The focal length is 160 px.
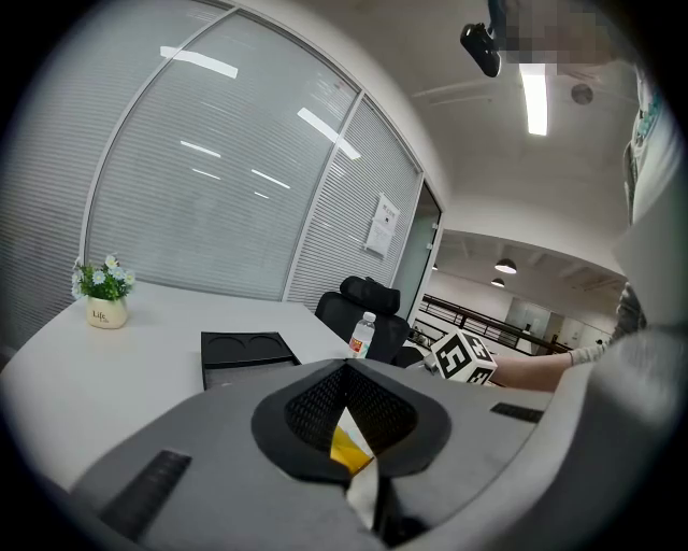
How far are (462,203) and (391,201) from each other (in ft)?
5.713

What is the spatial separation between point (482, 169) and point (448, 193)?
81.6 cm

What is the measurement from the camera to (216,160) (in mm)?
538

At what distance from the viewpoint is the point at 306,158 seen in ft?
2.686

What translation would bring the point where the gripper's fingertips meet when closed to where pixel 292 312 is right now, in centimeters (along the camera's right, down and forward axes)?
(-29.0, 13.7, 73.1)

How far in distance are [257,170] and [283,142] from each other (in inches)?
8.72

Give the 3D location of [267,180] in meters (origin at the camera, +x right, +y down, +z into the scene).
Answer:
(-0.407, -0.507, 0.724)

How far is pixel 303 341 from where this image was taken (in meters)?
0.585

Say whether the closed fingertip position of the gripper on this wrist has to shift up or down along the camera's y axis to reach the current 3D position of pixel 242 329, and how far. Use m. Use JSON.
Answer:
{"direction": "down", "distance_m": 0.132}

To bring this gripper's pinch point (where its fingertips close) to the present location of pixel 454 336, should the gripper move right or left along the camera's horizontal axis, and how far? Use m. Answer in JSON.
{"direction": "right", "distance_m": 0.160}

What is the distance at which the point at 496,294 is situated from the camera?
11.804ft

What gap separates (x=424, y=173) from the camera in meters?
1.619

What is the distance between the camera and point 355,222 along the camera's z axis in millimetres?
1199

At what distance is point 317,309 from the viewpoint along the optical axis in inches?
37.88

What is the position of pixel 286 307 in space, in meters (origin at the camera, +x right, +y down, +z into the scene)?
(-0.336, 0.170, 0.887)

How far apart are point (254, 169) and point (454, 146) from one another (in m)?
3.125

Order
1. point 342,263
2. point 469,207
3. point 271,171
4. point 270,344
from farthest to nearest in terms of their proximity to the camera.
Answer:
1. point 469,207
2. point 342,263
3. point 271,171
4. point 270,344

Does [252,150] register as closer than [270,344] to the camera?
No

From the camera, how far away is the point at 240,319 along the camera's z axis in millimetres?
565

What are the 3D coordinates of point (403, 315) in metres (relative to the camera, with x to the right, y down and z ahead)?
(0.941, 0.622, 2.501)

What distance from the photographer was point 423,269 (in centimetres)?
245.7

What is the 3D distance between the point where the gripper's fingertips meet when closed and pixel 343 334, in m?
0.803

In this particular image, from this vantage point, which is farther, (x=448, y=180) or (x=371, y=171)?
(x=448, y=180)

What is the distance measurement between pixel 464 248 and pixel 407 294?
119.57 inches

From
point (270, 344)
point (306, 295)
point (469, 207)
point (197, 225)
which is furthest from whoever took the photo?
point (469, 207)

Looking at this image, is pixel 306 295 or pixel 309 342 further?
pixel 306 295

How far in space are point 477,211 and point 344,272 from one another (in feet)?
7.915
